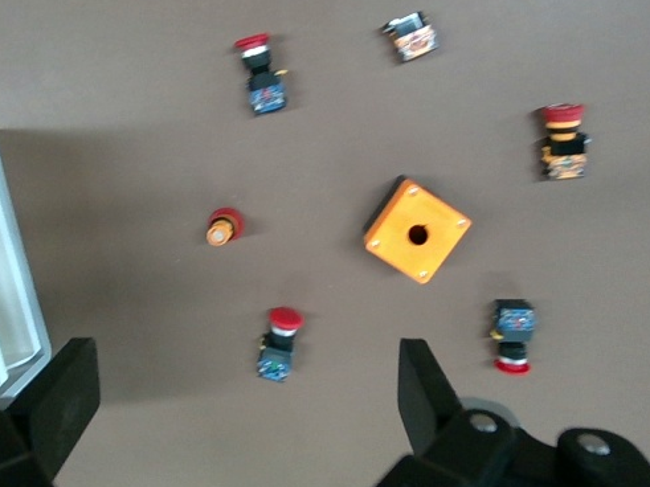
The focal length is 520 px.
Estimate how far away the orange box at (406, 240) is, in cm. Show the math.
Actual size: about 7.9 cm
Endpoints: (391, 265), (436, 197)
Size in the image = sqrt((436 - 391)^2 + (265 - 197)^2) = 82 px
Depth = focal length * actual size / size in the image = 520 * 7.9 / 82 = 50.1 cm
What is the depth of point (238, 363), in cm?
60.5
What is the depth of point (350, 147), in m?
0.551
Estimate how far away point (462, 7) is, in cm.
51.8
